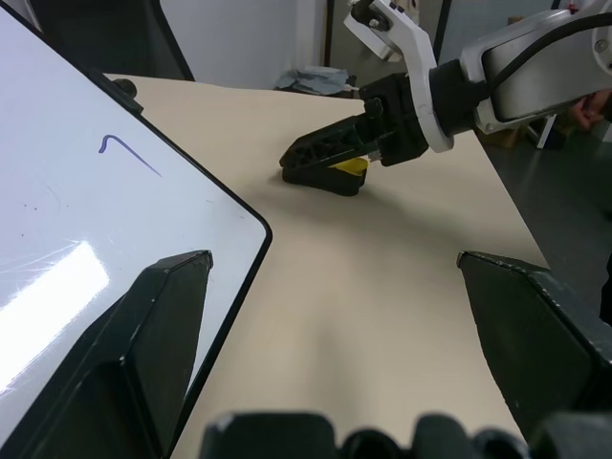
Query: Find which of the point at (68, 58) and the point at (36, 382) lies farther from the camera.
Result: The point at (68, 58)
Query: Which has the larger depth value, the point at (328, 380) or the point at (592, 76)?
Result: The point at (592, 76)
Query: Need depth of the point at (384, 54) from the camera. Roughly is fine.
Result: 27cm
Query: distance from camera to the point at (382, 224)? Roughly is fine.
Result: 29cm
